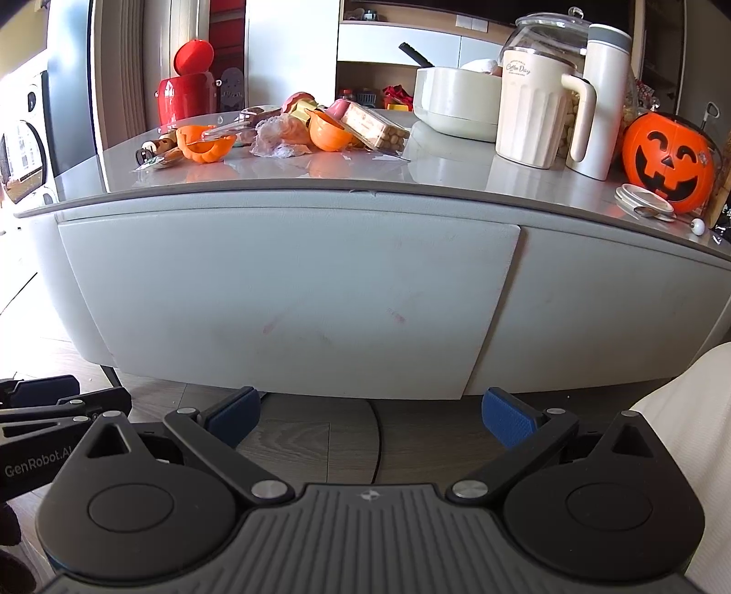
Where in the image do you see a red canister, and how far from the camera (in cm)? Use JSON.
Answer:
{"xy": [188, 92], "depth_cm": 98.5}

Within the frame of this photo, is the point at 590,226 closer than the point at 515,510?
No

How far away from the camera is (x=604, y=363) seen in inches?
14.00

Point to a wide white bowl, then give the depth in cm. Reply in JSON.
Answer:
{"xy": [457, 103], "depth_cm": 38.3}

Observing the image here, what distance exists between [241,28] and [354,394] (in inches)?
73.27

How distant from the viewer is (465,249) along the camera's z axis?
0.257 meters

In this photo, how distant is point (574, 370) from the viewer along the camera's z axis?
1.175 feet

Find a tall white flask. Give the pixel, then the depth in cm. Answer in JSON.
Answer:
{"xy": [603, 96], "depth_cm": 28.7}

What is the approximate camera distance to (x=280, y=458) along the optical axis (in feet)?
1.466

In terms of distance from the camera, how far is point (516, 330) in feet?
1.026

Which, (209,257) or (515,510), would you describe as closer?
(515,510)

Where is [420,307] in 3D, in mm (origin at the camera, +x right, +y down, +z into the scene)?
(45, 1, 292)

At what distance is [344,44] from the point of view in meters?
1.192

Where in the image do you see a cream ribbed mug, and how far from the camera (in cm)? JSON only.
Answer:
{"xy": [530, 110], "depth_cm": 28.6}

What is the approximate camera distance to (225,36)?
1.228 metres

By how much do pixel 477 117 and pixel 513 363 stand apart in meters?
0.317

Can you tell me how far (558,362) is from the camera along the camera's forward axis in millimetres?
346

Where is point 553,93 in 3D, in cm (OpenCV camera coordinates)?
(19.3, -22.2, 26.5)

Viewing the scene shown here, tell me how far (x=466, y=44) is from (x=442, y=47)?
118mm

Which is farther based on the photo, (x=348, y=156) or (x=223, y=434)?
(x=348, y=156)

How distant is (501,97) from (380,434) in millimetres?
488
